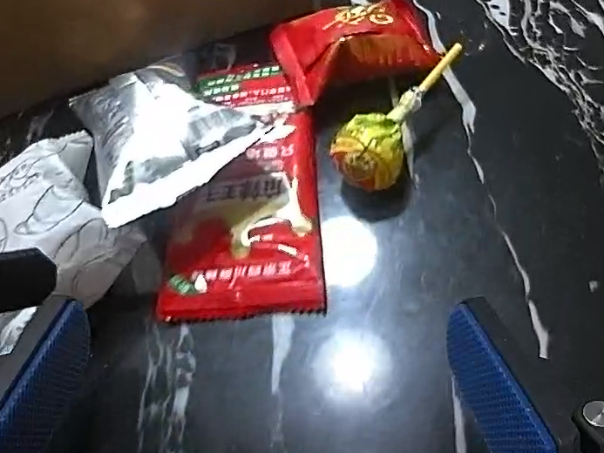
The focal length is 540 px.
[request] Suppose the robot picks up the flat red sachet at (253, 221), then the lollipop. Which way does its hand move between the picks, right or left? Answer in JSON.
[reply] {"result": "right"}
[request] Approaching the puffy red wrapper to sweep it over to the flat red sachet at (253, 221): come at it from the right or left, in camera terms? Answer in JSON.
[reply] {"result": "right"}
